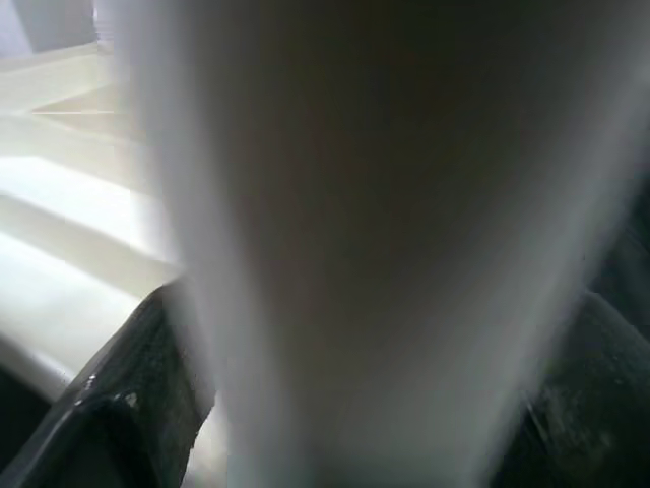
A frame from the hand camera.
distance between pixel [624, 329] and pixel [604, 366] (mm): 8
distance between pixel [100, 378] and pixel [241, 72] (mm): 54
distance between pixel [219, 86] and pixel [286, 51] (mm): 15
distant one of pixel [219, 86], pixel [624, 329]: pixel [219, 86]
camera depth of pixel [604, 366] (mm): 63
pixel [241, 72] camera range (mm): 71
